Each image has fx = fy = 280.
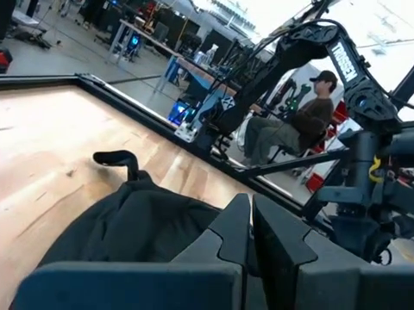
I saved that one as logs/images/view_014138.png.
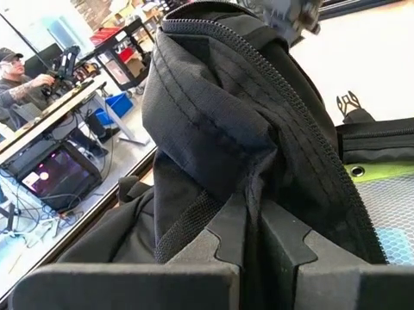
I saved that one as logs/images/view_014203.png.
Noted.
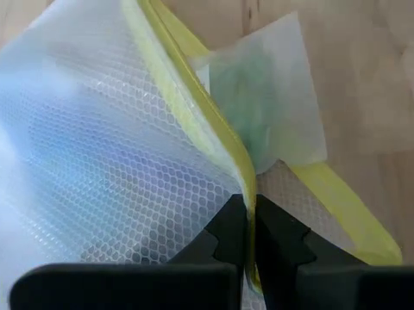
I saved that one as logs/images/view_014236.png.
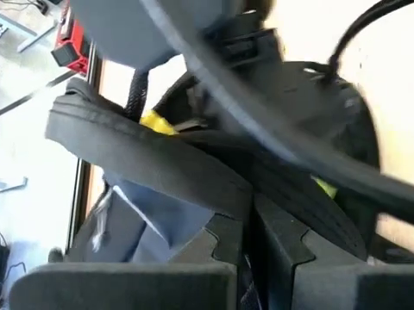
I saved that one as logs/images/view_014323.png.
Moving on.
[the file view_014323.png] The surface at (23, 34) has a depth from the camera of 117.1 inches.
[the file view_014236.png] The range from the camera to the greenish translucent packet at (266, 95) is 7.4 inches.
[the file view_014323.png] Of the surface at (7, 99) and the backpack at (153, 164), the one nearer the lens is the backpack at (153, 164).
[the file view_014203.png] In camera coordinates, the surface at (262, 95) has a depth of 4.2 inches.
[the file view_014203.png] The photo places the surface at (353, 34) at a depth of 19.8 inches.
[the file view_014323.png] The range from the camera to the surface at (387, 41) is 11.9 inches.
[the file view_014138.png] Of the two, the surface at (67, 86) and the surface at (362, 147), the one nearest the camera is the surface at (362, 147).
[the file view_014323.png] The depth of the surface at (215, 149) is 4.2 inches.
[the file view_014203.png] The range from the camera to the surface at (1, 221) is 111.7 inches.
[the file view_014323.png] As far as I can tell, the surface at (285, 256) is 2.5 inches from the camera.
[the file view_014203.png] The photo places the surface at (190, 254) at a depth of 2.4 inches.
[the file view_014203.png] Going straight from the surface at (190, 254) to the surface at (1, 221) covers 137.3 inches.
